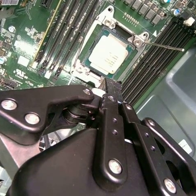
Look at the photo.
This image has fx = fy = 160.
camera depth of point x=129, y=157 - 8 cm.
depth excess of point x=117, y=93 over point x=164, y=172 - 7 cm.
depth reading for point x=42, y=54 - 21 cm.
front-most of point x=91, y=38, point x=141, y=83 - Point x=91, y=38.
